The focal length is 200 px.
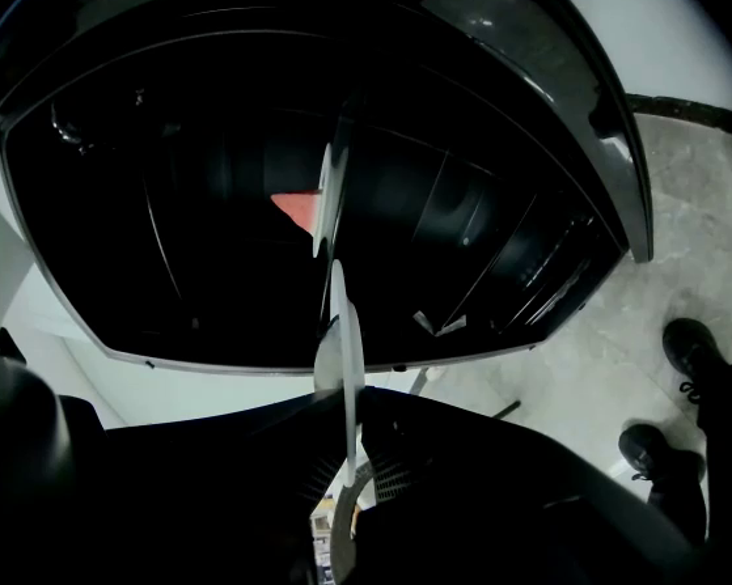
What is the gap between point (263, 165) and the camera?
309mm

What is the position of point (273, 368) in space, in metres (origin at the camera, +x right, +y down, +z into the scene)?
(-0.126, 0.104, 0.243)

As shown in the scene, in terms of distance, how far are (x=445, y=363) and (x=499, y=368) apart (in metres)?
0.49

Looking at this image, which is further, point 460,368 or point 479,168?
point 460,368

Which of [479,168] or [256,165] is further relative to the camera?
[479,168]

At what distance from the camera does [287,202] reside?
0.21m

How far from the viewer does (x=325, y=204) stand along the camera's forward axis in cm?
17.9

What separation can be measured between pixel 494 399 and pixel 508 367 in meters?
0.14

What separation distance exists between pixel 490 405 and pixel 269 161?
101.4 cm

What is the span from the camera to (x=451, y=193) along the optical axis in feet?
1.39

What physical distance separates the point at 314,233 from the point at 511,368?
771 millimetres

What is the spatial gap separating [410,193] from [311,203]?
27.9 centimetres

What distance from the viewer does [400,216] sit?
434mm

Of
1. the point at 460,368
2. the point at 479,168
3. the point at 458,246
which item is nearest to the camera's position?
the point at 479,168

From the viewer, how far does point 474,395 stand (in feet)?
2.40

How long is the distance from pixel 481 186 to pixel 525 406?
2.277 feet

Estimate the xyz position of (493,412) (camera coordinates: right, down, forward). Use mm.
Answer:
(493, 462, 625)

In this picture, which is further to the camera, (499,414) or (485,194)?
(499,414)

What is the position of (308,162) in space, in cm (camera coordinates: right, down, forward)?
(-10.6, -24.3, 32.3)

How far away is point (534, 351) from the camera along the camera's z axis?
528 mm

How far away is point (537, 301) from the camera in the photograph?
1.268ft

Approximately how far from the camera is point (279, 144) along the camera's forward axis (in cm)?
29.2

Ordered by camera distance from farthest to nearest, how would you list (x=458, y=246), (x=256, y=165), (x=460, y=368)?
(x=460, y=368) > (x=458, y=246) > (x=256, y=165)
